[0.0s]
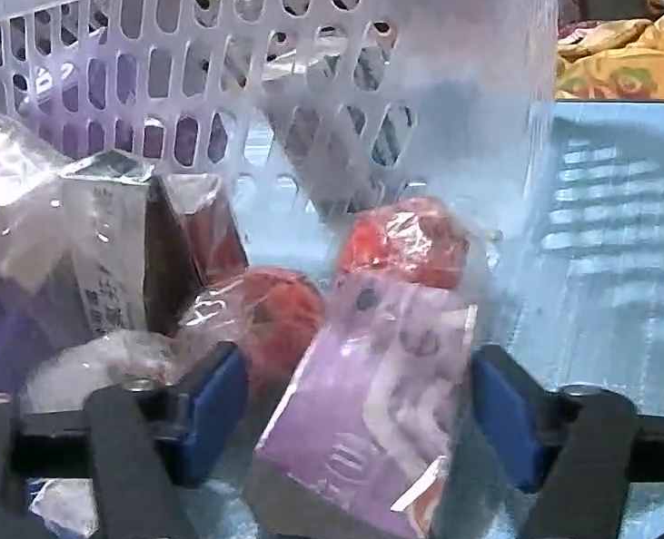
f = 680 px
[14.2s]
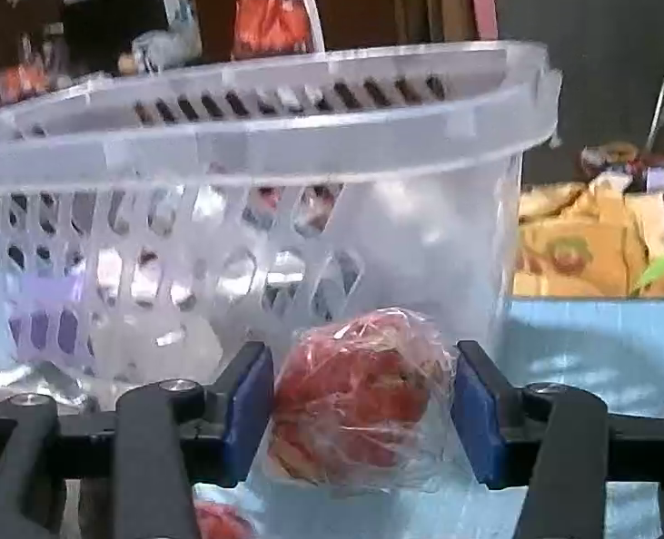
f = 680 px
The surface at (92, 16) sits 289 centimeters from the camera.
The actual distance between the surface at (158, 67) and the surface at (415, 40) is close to 103 centimeters.
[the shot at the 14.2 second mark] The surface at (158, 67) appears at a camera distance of 258 centimeters.
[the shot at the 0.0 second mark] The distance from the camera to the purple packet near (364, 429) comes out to 12 centimeters.
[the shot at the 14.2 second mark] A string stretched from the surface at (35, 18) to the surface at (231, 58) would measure 131 centimeters.
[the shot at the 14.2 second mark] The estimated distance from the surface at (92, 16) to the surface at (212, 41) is 85 centimeters.
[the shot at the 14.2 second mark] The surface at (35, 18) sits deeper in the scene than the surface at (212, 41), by 53 centimeters.
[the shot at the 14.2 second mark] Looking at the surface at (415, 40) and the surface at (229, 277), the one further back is the surface at (415, 40).
